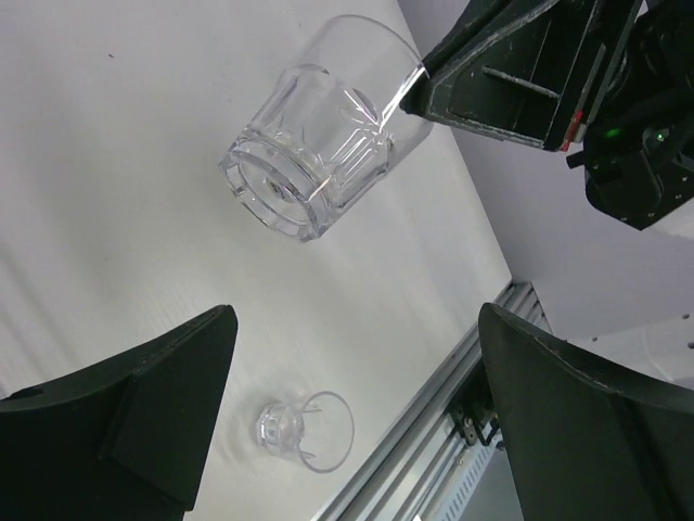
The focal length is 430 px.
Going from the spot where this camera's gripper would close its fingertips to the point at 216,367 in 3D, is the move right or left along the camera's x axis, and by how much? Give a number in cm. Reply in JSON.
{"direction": "left", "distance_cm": 4.3}

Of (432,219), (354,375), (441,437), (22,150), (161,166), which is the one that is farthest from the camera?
(432,219)

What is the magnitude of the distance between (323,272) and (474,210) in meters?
0.416

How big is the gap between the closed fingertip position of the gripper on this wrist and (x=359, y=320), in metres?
0.364

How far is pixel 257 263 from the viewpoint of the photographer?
0.426 metres

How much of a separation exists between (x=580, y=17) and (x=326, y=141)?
0.429 ft

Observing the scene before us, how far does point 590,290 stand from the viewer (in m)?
0.820

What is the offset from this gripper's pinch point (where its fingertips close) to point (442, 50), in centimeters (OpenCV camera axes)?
(3.5, -10.2, 1.6)

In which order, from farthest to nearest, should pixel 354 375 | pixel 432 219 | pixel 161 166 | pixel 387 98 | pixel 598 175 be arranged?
pixel 432 219 → pixel 354 375 → pixel 161 166 → pixel 598 175 → pixel 387 98

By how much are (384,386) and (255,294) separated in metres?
0.205

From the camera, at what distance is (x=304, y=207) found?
0.152m

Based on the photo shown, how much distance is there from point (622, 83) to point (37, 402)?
0.313m

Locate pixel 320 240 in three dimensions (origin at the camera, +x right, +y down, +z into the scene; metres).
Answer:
(-0.037, -0.024, 0.493)

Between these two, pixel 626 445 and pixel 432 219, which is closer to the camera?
pixel 626 445

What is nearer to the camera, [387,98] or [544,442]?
[544,442]

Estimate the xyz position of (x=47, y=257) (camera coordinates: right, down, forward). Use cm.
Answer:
(-22.0, -0.2, 30.2)

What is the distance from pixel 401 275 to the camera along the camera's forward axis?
588 millimetres

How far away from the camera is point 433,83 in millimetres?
155

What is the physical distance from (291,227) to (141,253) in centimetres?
23.7

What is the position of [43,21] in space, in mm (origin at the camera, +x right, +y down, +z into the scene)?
(-248, -193, 337)

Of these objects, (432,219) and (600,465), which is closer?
(600,465)

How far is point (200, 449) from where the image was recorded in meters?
0.119

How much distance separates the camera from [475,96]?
6.81 inches

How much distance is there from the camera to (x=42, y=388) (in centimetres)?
8.1

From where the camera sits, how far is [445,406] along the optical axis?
1.904 feet

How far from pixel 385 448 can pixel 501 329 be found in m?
0.415

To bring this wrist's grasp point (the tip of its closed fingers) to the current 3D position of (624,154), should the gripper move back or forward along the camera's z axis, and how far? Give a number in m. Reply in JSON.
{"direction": "forward", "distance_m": 0.117}
